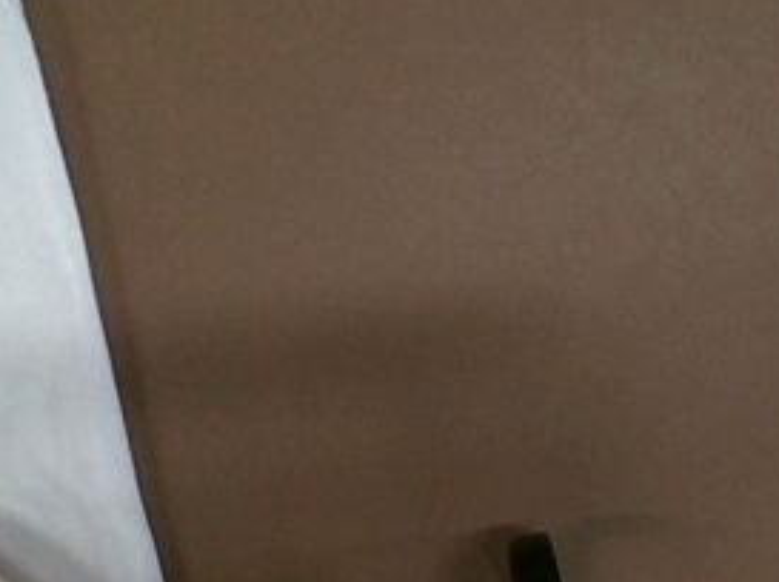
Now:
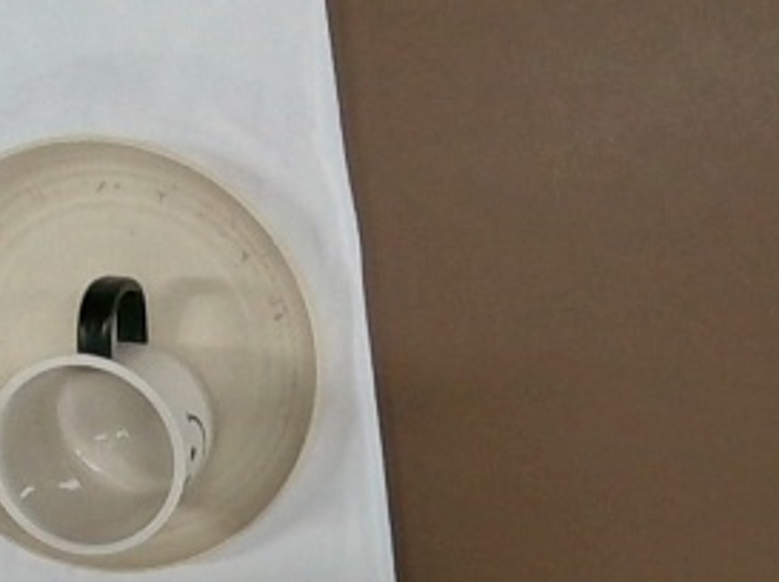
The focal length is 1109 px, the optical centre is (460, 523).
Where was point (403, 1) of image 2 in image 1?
[199, 297]
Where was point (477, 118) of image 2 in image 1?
[309, 441]
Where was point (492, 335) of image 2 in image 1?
out of view
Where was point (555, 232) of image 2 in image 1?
[421, 579]
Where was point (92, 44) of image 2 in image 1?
out of view
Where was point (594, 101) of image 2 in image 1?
[462, 414]
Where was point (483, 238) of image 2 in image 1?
out of view
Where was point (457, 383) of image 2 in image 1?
out of view
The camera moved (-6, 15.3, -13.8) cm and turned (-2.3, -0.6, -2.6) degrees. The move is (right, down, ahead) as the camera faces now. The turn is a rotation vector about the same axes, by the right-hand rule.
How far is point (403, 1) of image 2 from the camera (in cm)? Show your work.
Match in image 1: (199, 297)
Lens distortion: small
With the camera's turn undone = (199, 297) rotated by (2.3, 0.6, 2.6) degrees = (220, 239)
Parallax in y = 239 - 1 = 238 px
Pixels from centre = 239 - 523 = -284 px
Depth = (focal length * move down - pixels from centre * move ahead) / parallax = (1109 * 15.3 - (-284) * (-13.8)) / 238 = (16967.7 - 3919.2) / 238 = 13048.5 / 238 = 54.8 cm
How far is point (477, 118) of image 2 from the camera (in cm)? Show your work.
Match in image 1: (309, 441)
Lens distortion: small
With the camera's turn undone = (309, 441) rotated by (2.3, 0.6, 2.6) degrees = (325, 390)
Parallax in y = 390 - 118 = 272 px
Pixels from centre = 390 - 523 = -133 px
Depth = (focal length * move down - pixels from centre * move ahead) / parallax = (1109 * 15.3 - (-133) * (-13.8)) / 272 = (16967.7 - 1835.4) / 272 = 15132.3 / 272 = 55.6 cm
